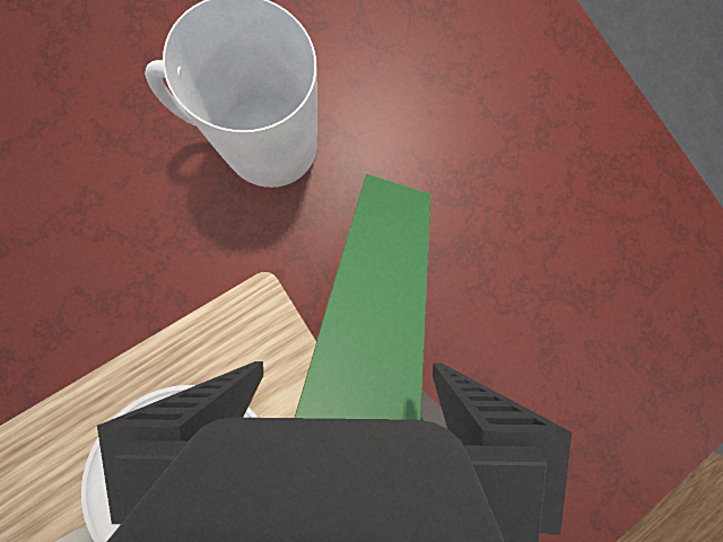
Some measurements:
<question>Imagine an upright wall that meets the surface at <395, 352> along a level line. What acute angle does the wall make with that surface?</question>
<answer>Around 57°.</answer>
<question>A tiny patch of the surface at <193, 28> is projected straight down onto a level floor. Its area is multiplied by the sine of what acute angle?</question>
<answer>Around 0°.</answer>
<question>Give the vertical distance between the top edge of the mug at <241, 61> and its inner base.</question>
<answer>Around 9.7 centimetres.</answer>
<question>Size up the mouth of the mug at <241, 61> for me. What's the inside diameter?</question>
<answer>Around 9.2 centimetres.</answer>
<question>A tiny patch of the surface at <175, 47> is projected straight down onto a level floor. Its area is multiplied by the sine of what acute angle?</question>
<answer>Around 0°.</answer>
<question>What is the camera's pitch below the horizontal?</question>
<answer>Around 82°.</answer>
